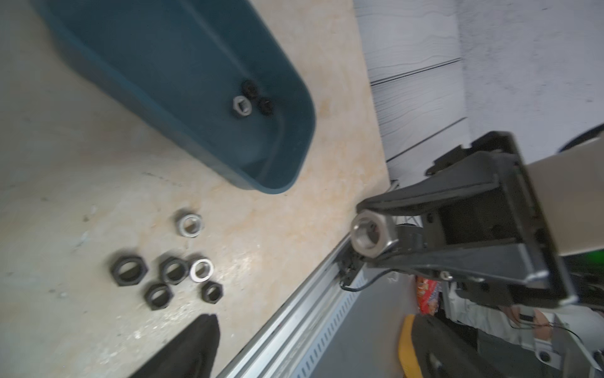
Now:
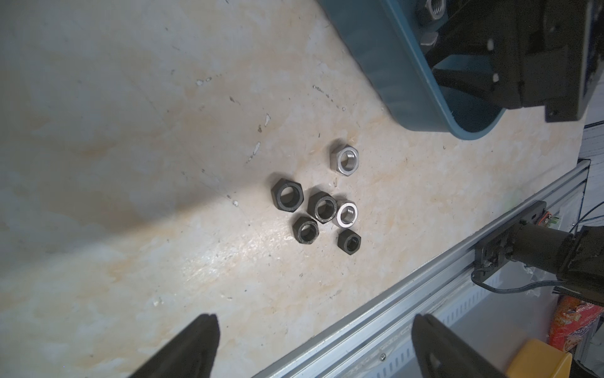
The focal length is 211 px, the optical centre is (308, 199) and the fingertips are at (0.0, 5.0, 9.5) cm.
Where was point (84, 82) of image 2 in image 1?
out of view
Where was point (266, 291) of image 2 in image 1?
[121, 373]
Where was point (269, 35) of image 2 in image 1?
[85, 141]
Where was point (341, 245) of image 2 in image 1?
[204, 298]
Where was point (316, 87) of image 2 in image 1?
[147, 173]
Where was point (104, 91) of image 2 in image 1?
out of view
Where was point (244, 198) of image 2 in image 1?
[74, 287]
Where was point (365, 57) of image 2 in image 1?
[188, 147]
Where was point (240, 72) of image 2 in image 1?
[52, 175]
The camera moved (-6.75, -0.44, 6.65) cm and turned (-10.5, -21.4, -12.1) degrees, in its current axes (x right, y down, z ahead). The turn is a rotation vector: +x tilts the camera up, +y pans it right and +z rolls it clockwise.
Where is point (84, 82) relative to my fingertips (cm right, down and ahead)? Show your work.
Same point in image 1: out of view, so can't triangulate
Depth by eye ≈ 11.6 cm
Right of the camera ≈ -12.3 cm
Down from the camera ≈ -6.1 cm
From the fingertips = (right, down, depth) − fingertips = (-12.3, -6.1, 11.6) − (0.0, 5.0, 9.5) = (-12.3, -11.1, 2.1) cm
Is that point where the fingertips would close? no
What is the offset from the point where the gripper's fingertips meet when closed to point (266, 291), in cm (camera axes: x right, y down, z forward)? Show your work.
Same point in image 1: (121, 373)
Lens distortion: small
Without the rotation = (121, 373) rotated by (10.5, 21.4, 12.1) degrees = (222, 266)
Disparity in x = 222 − 266 = -44 px
Pixels from centre = 222 − 308 = -86 px
Depth = (focal length × move right − pixels from centre × move ahead) ÷ disparity = (211 × (-6.75) − (-86) × 6.65) ÷ (-44) = (-1424.25 − (-571.9)) ÷ (-44) = -852.35 ÷ (-44) = 19.4 cm
Right of the camera ≈ -3.9 cm
Down from the camera ≈ 7.8 cm
From the fingertips = (right, down, depth) − fingertips = (-3.9, 7.8, 19.4) − (0.0, 5.0, 9.5) = (-3.9, 2.8, 9.9) cm
Is that point where the fingertips would close? no
